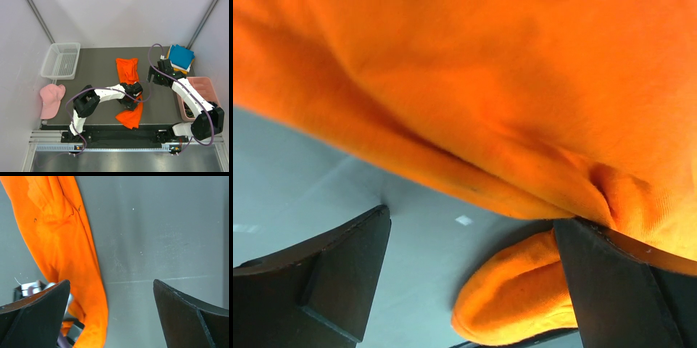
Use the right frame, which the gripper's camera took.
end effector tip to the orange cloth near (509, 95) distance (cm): 7
